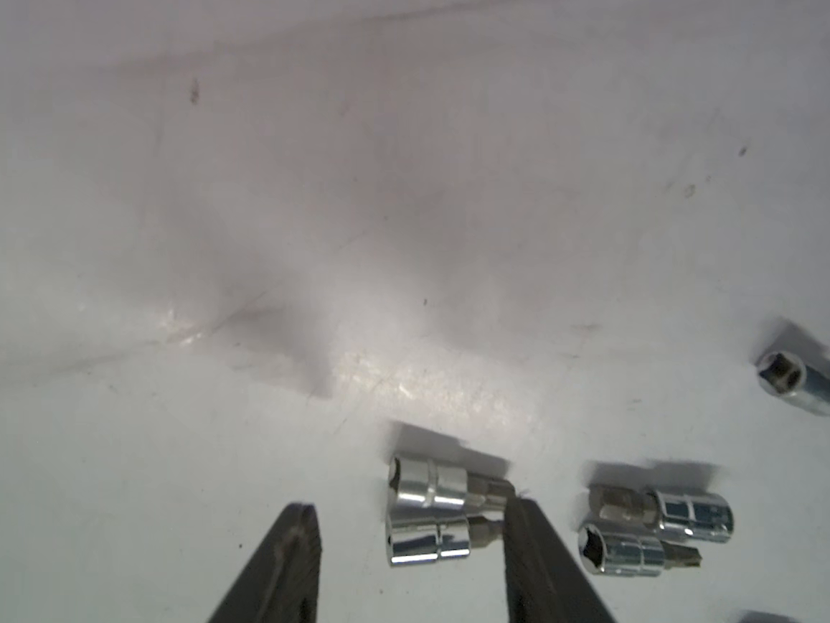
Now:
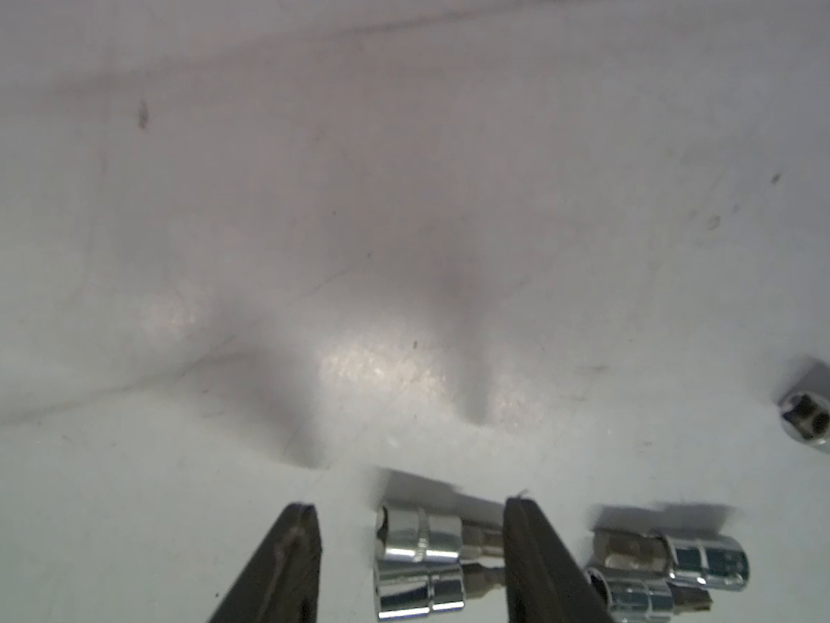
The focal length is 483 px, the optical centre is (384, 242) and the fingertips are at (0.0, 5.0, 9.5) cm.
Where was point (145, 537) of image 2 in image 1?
[178, 485]
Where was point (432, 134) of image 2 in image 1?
[441, 111]
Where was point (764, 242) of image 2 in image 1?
[735, 211]
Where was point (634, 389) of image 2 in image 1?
[623, 348]
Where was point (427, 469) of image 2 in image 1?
[435, 423]
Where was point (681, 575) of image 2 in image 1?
[670, 526]
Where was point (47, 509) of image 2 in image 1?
[91, 457]
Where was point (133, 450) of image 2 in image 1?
[170, 400]
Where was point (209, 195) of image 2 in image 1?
[247, 164]
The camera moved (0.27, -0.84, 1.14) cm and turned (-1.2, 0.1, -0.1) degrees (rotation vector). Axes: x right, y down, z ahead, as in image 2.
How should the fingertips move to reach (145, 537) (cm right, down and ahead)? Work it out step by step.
Match in image 1: (178, 485)
Lens distortion: small
With the camera's turn undone = (178, 485) rotated by (1.2, -0.1, 0.1) degrees = (179, 472)
Parallax in y = 472 - 537 = -65 px
Pixels from centre = 472 - 242 = 230 px
Depth = (focal length × move down - pixels from centre × move ahead) / parallax = (483 × (-0.84) - 230 × 1.14) / (-65) = (-405.72 - 262.2) / (-65) = -667.92 / (-65) = 10.3 cm
Right of the camera ≈ -5.1 cm
Down from the camera ≈ 5.9 cm
Offset = (right, down, depth) - fingertips = (-5.1, 5.9, 10.3) - (0.0, 5.0, 9.5) = (-5.1, 0.9, 0.8) cm
Would closing now pinch that exact spot? no
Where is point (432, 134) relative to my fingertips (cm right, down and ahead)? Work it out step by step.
Match in image 1: (441, 111)
Lens distortion: small, but non-square pixels can throw off triangulation
Estimated depth ≈ 7.7 cm
Right of the camera = (x - centre x) × depth / focal length = (432 - 384) × 7.7 / 483 = 0.8 cm
Down from the camera = (y - centre y) × depth / focal length = (134 - 242) × 7.7 / 483 = -1.7 cm
Offset = (right, down, depth) - fingertips = (0.8, -1.7, 7.7) - (0.0, 5.0, 9.5) = (0.8, -6.7, -1.8) cm
Would closing now pinch that exact spot? no
